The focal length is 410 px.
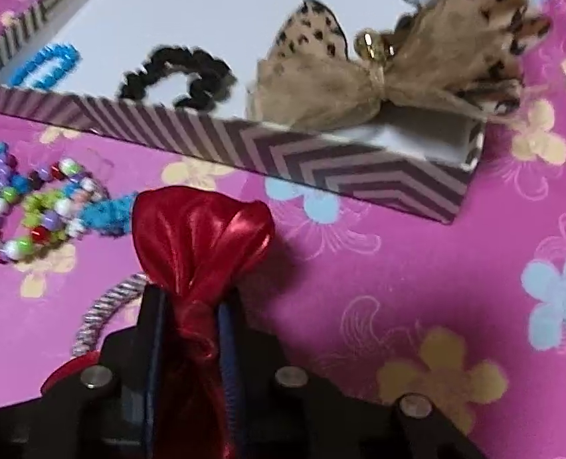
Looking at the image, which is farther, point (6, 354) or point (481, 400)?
point (6, 354)

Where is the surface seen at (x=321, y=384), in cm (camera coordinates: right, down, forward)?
(0.9, 3.3, 8.2)

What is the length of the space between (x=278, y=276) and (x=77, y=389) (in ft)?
0.31

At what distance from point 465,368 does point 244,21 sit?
0.23m

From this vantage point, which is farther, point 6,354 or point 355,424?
point 6,354

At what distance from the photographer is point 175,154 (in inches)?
7.59

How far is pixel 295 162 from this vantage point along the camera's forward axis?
0.15m

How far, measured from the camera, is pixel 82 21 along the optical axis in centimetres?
28.4

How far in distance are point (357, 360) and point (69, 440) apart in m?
0.10

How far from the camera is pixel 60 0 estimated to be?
0.28 meters

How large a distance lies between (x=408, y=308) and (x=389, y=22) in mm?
165

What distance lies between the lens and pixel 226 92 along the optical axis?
20.4 centimetres

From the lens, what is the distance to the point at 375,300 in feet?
0.47

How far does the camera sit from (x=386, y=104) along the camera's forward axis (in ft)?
0.59

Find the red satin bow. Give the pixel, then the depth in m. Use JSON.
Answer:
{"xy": [198, 234], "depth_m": 0.122}

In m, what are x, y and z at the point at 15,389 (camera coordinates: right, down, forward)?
(-0.114, 0.077, 0.143)

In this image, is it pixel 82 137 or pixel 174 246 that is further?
pixel 82 137

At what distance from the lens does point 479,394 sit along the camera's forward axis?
0.12 m
